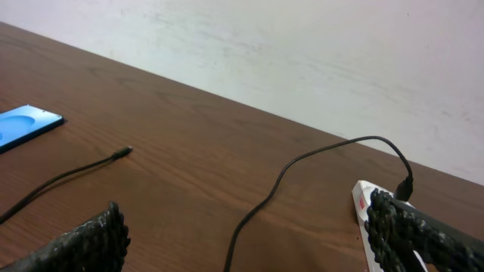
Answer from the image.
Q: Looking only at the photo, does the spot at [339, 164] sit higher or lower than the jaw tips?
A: In the photo, the spot at [339, 164] appears higher than the jaw tips.
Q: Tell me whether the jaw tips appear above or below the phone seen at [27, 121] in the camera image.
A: In the camera image, the jaw tips are below the phone seen at [27, 121].
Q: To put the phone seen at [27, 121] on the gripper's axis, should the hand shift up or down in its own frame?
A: The gripper should go down.
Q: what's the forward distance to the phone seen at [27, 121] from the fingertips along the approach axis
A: 10.4 inches along the approach axis.
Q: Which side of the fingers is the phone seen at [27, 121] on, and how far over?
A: Roughly 12.5 inches left.
